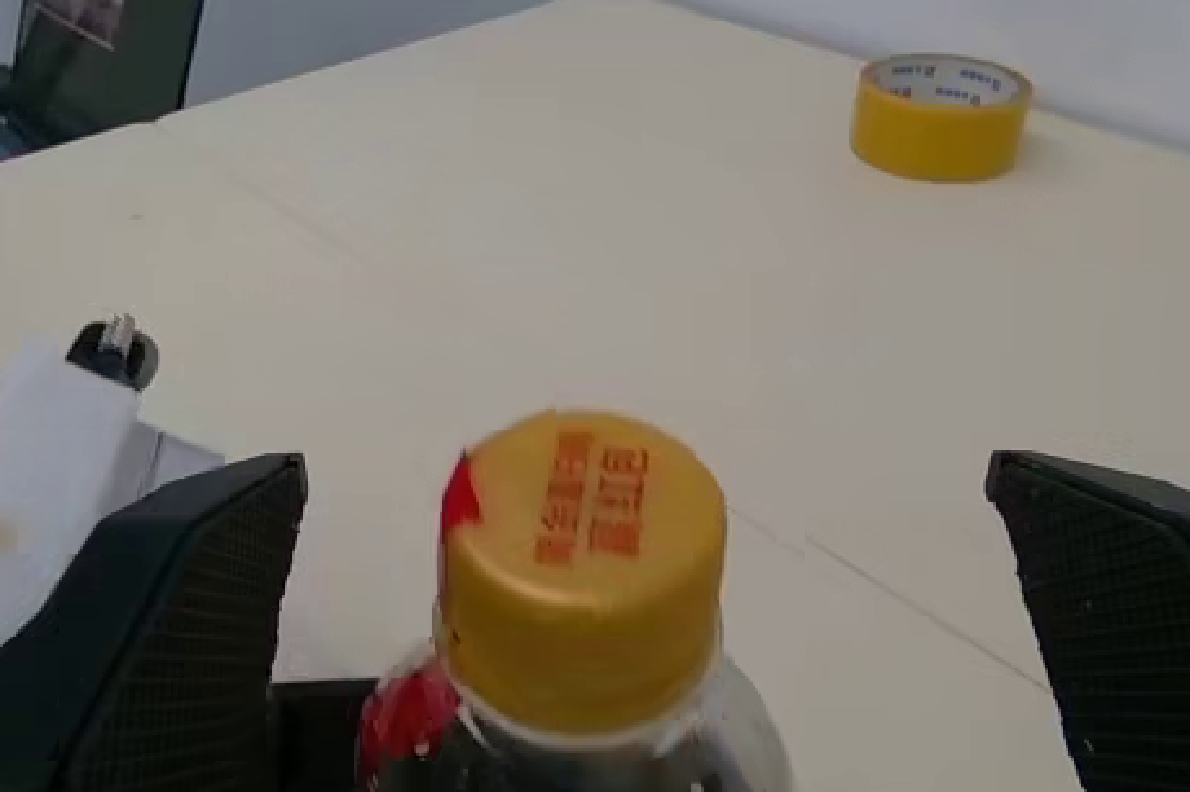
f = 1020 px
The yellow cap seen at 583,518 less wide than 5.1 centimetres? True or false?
true
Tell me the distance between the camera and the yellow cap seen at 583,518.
9.2 centimetres
